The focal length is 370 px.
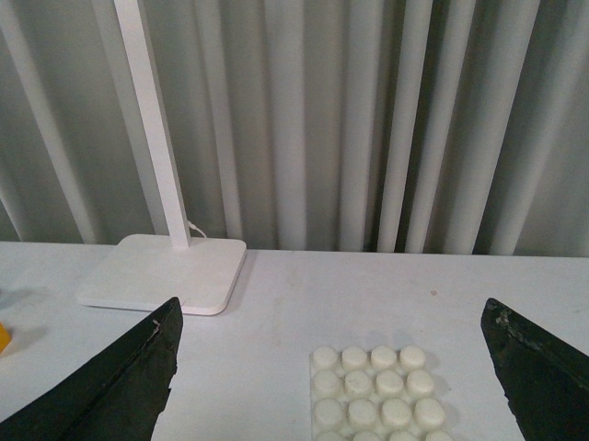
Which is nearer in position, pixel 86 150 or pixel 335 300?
pixel 335 300

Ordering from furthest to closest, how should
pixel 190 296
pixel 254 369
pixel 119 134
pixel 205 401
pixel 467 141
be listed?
1. pixel 119 134
2. pixel 467 141
3. pixel 190 296
4. pixel 254 369
5. pixel 205 401

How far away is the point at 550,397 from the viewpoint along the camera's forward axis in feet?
0.250

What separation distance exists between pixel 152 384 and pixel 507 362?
0.084 m

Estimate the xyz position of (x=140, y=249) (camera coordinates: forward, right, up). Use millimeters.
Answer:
(569, -241, -38)

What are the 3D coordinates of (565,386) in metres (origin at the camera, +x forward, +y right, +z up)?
(0.073, 0.054, -0.032)

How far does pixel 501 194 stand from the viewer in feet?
1.836

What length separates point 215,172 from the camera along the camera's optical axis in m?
0.611

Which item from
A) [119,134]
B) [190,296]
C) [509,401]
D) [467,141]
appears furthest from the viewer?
[119,134]

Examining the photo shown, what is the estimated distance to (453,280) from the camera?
52.8cm

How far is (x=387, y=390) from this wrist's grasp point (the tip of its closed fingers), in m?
0.312

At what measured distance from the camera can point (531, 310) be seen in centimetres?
47.4

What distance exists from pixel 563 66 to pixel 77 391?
57.7 cm

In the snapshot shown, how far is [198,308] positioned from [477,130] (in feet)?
1.447

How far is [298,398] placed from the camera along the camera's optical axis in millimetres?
372

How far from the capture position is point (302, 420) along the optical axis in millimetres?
353

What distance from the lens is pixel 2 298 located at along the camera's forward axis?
0.502 meters

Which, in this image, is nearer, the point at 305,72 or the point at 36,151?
the point at 305,72

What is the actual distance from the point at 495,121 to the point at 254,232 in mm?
412

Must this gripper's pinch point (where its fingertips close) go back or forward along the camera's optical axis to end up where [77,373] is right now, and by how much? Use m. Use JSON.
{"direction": "back", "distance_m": 0.030}

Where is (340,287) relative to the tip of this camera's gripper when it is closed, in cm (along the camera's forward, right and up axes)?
(41.8, 5.6, -6.5)

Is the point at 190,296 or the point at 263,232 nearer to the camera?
the point at 190,296

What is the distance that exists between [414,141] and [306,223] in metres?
0.219

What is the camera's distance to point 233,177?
581 mm

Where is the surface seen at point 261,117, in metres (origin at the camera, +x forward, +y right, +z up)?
(0.553, -0.050, 0.163)

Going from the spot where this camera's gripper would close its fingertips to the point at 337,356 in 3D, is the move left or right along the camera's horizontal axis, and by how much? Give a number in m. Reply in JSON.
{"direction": "right", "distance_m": 0.038}

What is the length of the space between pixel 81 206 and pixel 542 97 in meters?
0.729
